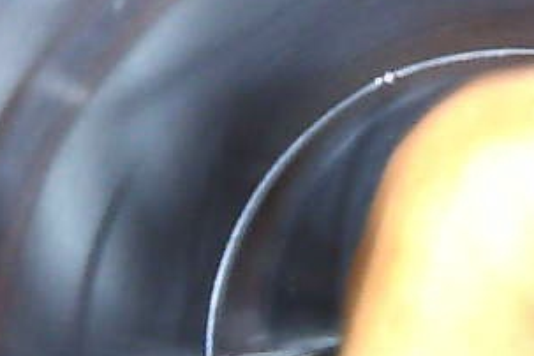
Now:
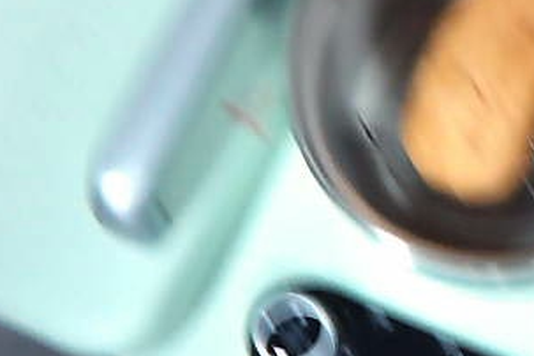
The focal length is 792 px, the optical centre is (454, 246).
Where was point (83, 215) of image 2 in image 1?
out of view
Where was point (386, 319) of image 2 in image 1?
out of view
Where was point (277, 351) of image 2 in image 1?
out of view
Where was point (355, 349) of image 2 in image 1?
out of view
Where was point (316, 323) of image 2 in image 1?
out of view
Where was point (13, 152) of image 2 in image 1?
out of view
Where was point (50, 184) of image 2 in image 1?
out of view
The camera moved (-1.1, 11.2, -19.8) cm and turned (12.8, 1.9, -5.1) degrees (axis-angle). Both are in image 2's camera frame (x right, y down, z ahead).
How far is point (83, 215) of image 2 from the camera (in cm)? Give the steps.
In image 1: out of view, so can't triangulate
Estimated depth ≈ 32.1 cm
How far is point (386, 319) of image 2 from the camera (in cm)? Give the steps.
In image 1: out of view, so can't triangulate
Estimated depth ≈ 34.5 cm
